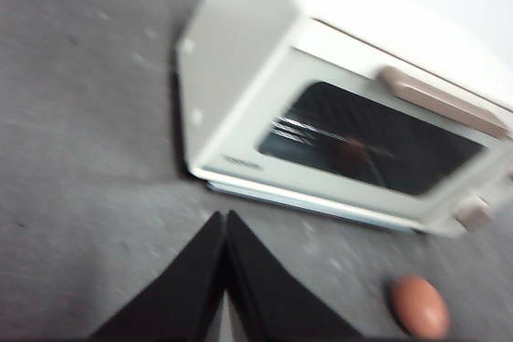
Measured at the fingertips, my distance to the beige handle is 218 mm.
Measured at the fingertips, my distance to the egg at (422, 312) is 357 mm.
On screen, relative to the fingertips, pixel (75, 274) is lower.
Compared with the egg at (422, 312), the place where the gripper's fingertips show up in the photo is higher.
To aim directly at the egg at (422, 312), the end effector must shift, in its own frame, down.
